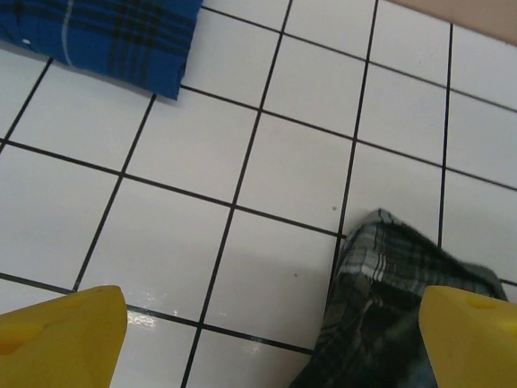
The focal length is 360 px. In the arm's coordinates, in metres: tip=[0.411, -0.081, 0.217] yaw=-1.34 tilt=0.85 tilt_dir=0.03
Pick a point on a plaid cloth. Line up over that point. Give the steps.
Plaid cloth: pixel (369, 347)
Going straight down, the gripper lands at: (213, 307)
Offset right in the image ≈ 0.118 m
Offset up in the image ≈ -0.030 m
Image right, in the arm's axes = (cos(yaw), sin(yaw)) = (cos(-1.34), sin(-1.34)) = (0.229, -0.973)
Image up, in the arm's axes = (-sin(yaw), cos(yaw)) = (0.973, 0.229)
Move = offset right × image right + offset up × image up = 0.118 × (0.229, -0.973) + (-0.030) × (0.973, 0.229) = (-0.002, -0.122) m
Goal = tip + move = (0.411, -0.081) + (-0.002, -0.122) = (0.409, -0.203) m
Distance to move = √((-0.002)² + (-0.122)²) = 0.122 m
Lined up before the move (within 0.02 m)? 0.122 ≥ 0.02, so no
